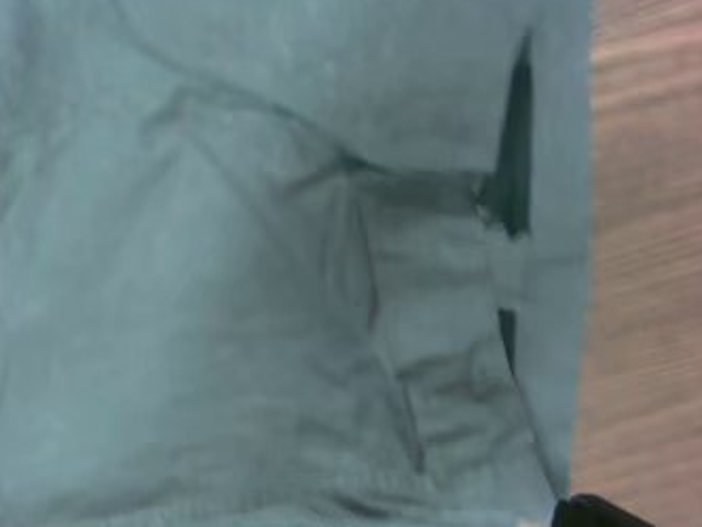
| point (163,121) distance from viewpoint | 12 inches. |
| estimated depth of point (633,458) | 13 inches. |
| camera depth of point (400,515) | 13 inches. |
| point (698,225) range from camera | 13 inches. |
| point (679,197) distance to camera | 12 inches. |
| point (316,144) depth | 12 inches. |
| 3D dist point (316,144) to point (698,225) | 6 inches. |
